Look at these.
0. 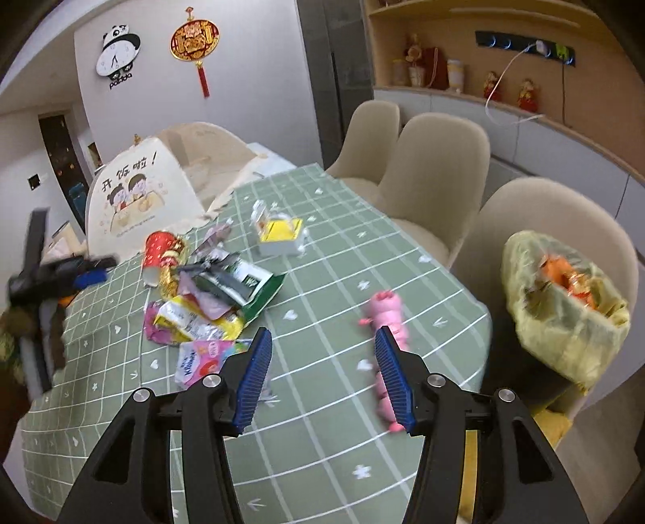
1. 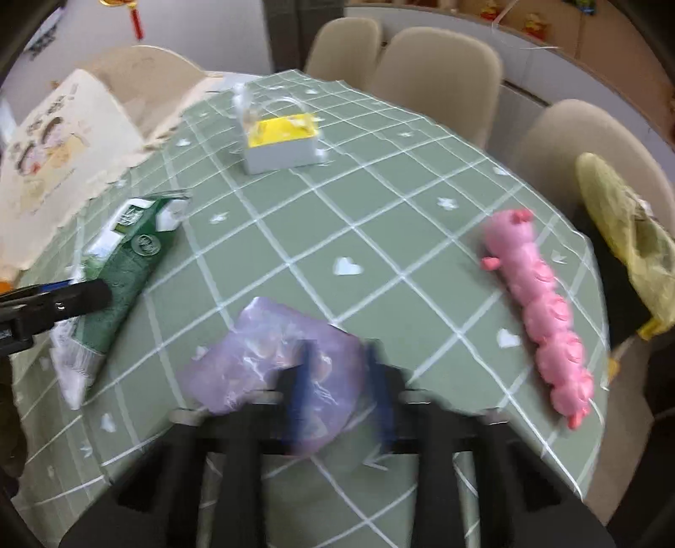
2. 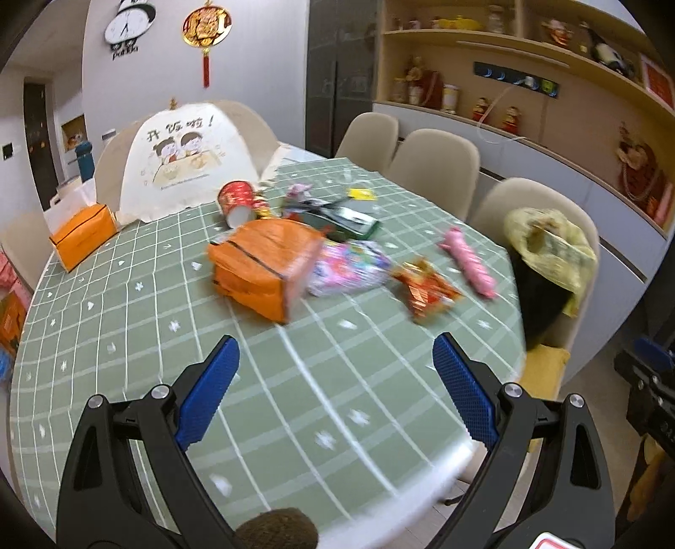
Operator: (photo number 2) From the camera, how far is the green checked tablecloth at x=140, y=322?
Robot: Approximately 25.7 cm
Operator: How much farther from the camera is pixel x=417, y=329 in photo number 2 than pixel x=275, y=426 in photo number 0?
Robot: 8.4 cm
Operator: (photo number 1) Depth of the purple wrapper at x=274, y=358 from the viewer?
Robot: Approximately 12.1 cm
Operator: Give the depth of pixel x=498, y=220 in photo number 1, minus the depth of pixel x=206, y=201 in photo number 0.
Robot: -42.2 cm
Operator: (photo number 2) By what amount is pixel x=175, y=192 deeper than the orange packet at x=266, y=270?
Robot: Approximately 21.7 cm
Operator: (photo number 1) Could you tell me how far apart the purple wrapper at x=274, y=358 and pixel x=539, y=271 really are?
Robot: Approximately 15.9 cm
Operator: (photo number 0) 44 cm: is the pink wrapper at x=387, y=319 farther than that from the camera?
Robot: No
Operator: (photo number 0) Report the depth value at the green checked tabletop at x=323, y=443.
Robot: Approximately 18.3 cm
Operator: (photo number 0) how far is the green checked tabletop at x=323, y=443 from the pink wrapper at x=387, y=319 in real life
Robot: Approximately 13.7 cm
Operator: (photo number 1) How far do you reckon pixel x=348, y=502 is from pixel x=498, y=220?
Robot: Approximately 18.0 cm
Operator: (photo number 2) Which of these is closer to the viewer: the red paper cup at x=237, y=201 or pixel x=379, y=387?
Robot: Pixel x=379, y=387
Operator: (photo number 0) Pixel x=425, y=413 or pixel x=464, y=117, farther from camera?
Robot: Pixel x=464, y=117
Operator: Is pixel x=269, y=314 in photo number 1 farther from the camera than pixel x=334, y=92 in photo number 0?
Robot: No
